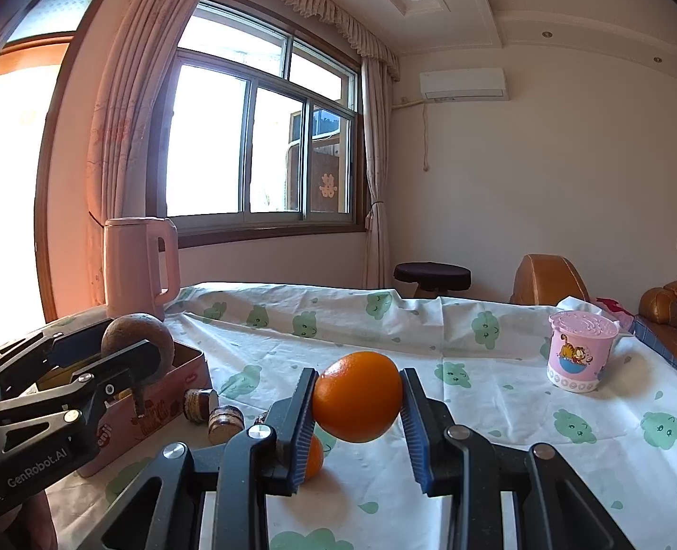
Measured in 3D, the distance from the spot at pixel (427, 158) to the spot at pixel (332, 148) is 0.84 metres.
The distance between the lens and the spot at pixel (275, 112) is 1.70 metres.
The direct distance between the spot at pixel (482, 298) and the spot at pixel (500, 115) works out to 1.62 metres.
From the spot at pixel (480, 244) to the spot at pixel (233, 270) it is 1.90 metres.
Between the spot at pixel (332, 148) and the spot at pixel (233, 270), the one closer to the camera is the spot at pixel (233, 270).
The spot at pixel (482, 298) has a depth from the camera of 2.26 metres.
